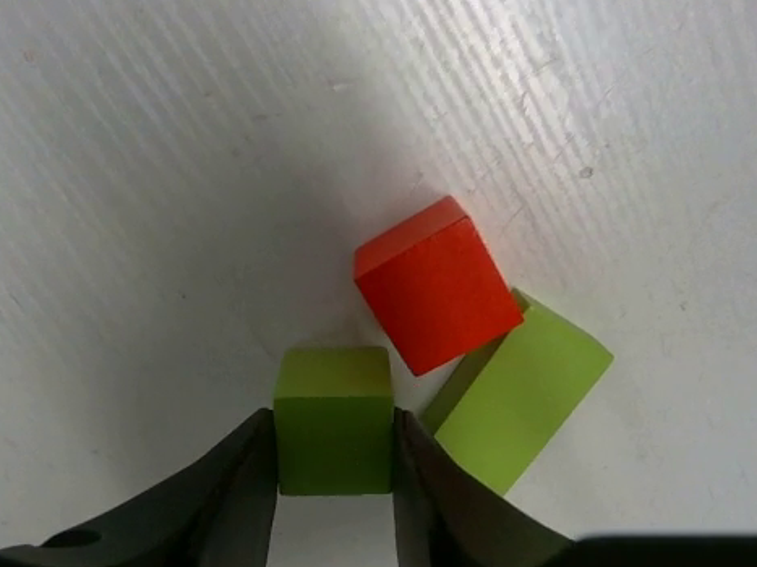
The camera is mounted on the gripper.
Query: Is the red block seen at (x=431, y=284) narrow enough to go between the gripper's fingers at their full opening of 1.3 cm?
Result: No
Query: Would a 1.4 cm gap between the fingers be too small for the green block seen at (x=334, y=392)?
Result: Yes
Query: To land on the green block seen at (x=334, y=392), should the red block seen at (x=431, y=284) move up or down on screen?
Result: Down
